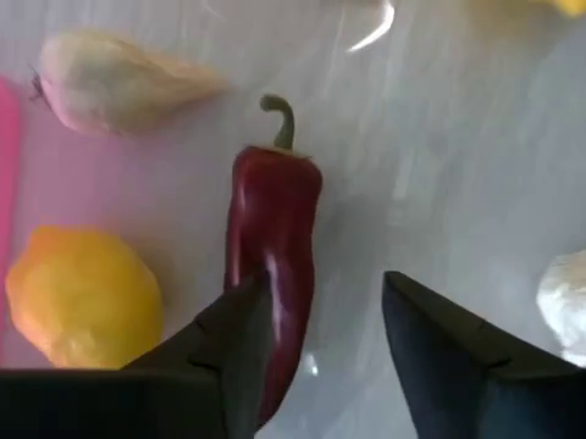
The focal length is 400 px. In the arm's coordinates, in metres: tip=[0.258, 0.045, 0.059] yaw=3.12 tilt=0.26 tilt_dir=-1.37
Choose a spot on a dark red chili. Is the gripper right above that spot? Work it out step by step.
Dark red chili: at (272, 244)
Where the gripper would land: (327, 252)
Offset right in the picture ~ -0.020 m
Offset up in the picture ~ 0.008 m
Picture right, in the arm's axes = (cos(yaw), sin(yaw)) = (cos(3.12), sin(3.12)) = (-1.000, 0.022)
Picture up, in the arm's axes = (-sin(yaw), cos(yaw)) = (-0.022, -1.000)
Move = offset right * picture right + offset up * picture up = -0.020 * (-1.000, 0.022) + 0.008 * (-0.022, -1.000) = (0.020, -0.008) m
Goal = tip + move = (0.258, 0.045) + (0.020, -0.008) = (0.278, 0.037) m
Distance to move = sqrt(0.020**2 + (-0.008)**2) = 0.022 m
Lined up (within 0.02 m)? 0.022 >= 0.02, so no
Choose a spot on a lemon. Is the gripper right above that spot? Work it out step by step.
Lemon: at (83, 296)
Where the gripper would land: (327, 252)
Offset right in the picture ~ -0.085 m
Offset up in the picture ~ -0.009 m
Picture right, in the arm's axes = (cos(yaw), sin(yaw)) = (cos(3.12), sin(3.12)) = (-1.000, 0.022)
Picture up, in the arm's axes = (-sin(yaw), cos(yaw)) = (-0.022, -1.000)
Move = offset right * picture right + offset up * picture up = -0.085 * (-1.000, 0.022) + (-0.009) * (-0.022, -1.000) = (0.085, 0.007) m
Goal = tip + move = (0.258, 0.045) + (0.085, 0.007) = (0.343, 0.052) m
Distance to move = sqrt(0.085**2 + 0.007**2) = 0.085 m
Lined up (within 0.02 m)? 0.085 >= 0.02, so no
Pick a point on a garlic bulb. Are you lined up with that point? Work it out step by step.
Garlic bulb: at (117, 79)
Where the gripper would land: (327, 252)
Offset right in the picture ~ -0.071 m
Offset up in the picture ~ 0.065 m
Picture right, in the arm's axes = (cos(yaw), sin(yaw)) = (cos(3.12), sin(3.12)) = (-1.000, 0.022)
Picture up, in the arm's axes = (-sin(yaw), cos(yaw)) = (-0.022, -1.000)
Move = offset right * picture right + offset up * picture up = -0.071 * (-1.000, 0.022) + 0.065 * (-0.022, -1.000) = (0.070, -0.067) m
Goal = tip + move = (0.258, 0.045) + (0.070, -0.067) = (0.328, -0.022) m
Distance to move = sqrt(0.070**2 + (-0.067)**2) = 0.097 m
Lined up (within 0.02 m)? 0.097 >= 0.02, so no
